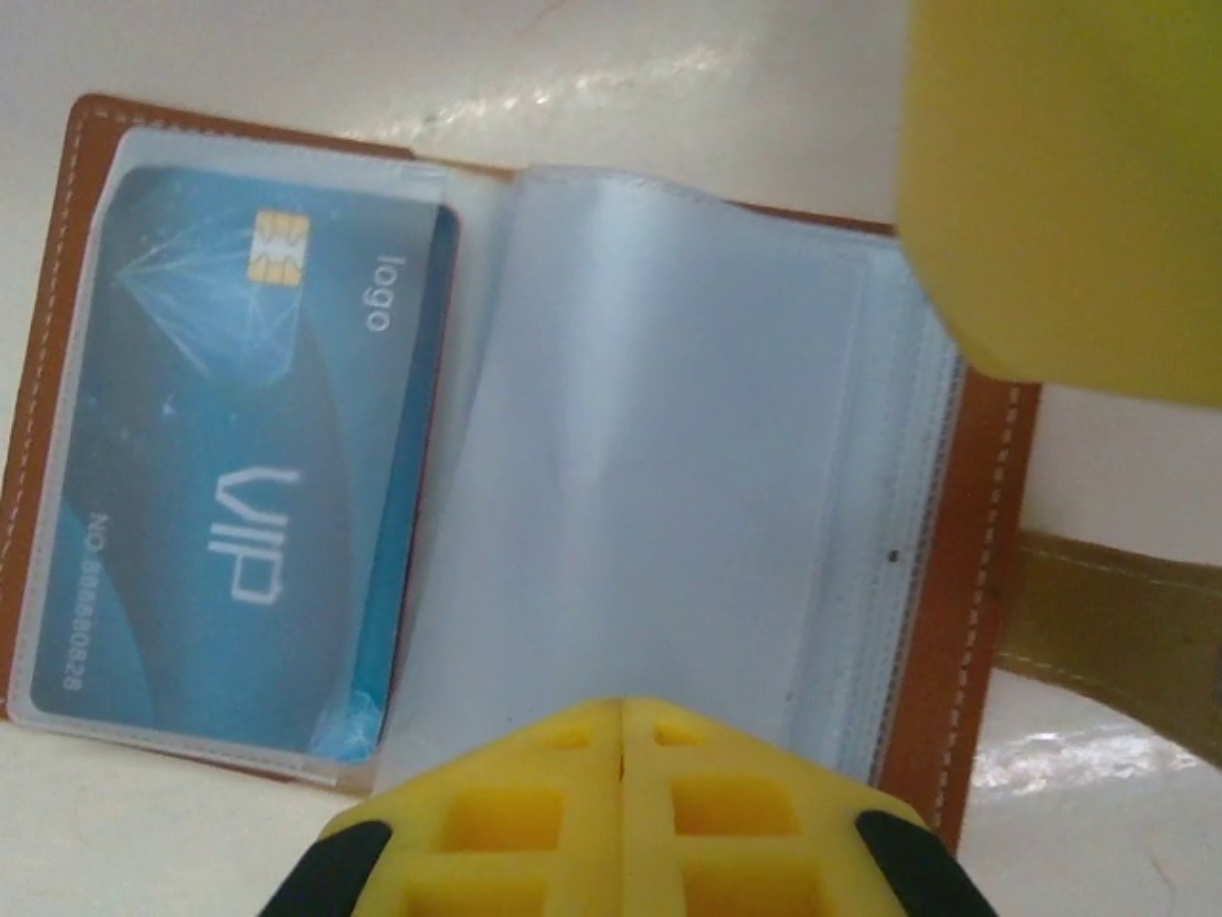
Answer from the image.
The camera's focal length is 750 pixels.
Q1. How long is the blue credit card near (260,354) at its longest point? Reply in plain English.
A1. The estimated length of the blue credit card near (260,354) is 3 inches.

Q2. Give me the depth of the card holder near (927,702). Reply in plain English.
A2. Relative to the camera, the card holder near (927,702) sits at a depth of 4 inches.

Q3. width of the blue credit card near (260,354)? Reply in plain English.
A3. The physical width of the blue credit card near (260,354) comes out to 2 inches.

